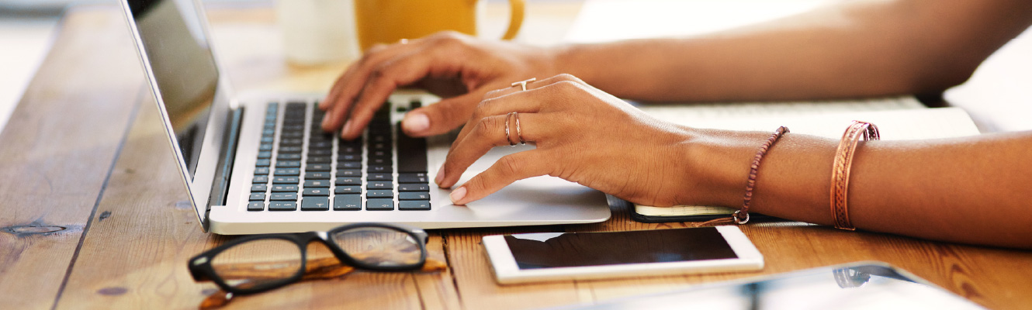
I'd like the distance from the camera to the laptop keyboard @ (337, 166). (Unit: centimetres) about 66.8 centimetres
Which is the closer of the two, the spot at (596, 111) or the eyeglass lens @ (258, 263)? the eyeglass lens @ (258, 263)
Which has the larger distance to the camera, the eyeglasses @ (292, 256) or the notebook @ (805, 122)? the notebook
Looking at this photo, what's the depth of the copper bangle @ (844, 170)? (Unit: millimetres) about 572 millimetres
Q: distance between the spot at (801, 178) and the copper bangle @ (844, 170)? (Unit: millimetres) about 24 millimetres
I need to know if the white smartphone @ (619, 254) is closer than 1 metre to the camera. yes
